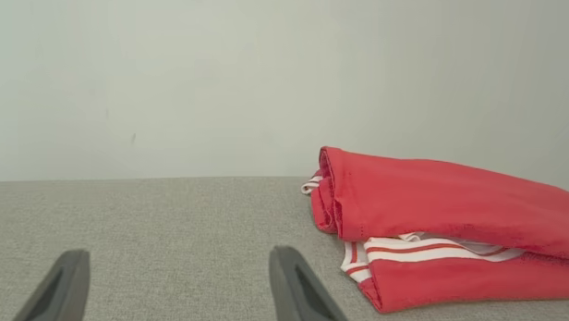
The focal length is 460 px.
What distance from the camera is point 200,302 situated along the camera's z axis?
10.34 inches

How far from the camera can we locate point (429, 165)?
418mm

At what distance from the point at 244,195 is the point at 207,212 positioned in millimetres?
52

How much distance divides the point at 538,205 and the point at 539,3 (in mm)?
335

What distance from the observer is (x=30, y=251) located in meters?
0.30

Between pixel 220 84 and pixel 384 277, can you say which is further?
pixel 220 84

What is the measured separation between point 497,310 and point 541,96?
438mm

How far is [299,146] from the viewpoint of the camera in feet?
2.07

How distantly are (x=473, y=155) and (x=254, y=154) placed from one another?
0.941 feet

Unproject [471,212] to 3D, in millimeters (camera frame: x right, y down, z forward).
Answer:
(126, 37, 334)

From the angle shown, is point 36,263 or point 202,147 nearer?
point 36,263

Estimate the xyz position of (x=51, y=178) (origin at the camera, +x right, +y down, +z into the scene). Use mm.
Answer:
(-328, 19, 603)

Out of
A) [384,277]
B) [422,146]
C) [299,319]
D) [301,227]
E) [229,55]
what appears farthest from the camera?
[422,146]

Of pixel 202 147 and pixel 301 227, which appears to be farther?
pixel 202 147

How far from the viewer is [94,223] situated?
0.35 metres

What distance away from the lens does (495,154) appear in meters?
0.66

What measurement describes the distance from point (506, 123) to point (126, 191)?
49.1 cm

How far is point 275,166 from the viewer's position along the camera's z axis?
0.63 metres

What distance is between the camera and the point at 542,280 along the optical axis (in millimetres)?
302

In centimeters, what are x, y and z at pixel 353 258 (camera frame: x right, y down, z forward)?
(4.6, 6.5, 30.7)

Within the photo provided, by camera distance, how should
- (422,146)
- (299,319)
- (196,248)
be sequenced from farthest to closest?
(422,146) > (196,248) > (299,319)

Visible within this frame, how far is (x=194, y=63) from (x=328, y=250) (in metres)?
0.35

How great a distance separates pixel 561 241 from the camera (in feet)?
1.04
